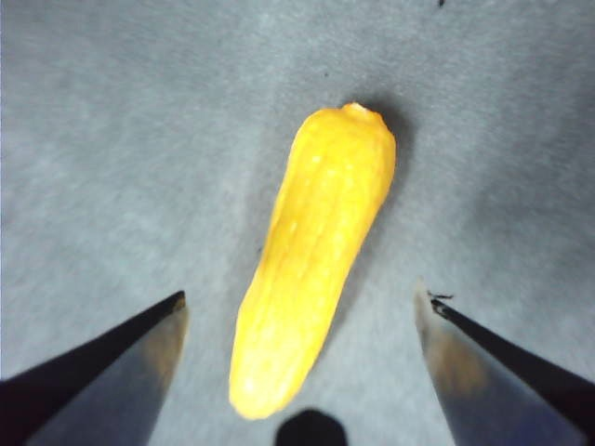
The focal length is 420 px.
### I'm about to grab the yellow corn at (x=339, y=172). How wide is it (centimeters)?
3.5

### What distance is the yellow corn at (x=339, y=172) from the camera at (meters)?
0.154

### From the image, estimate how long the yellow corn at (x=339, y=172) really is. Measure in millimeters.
127

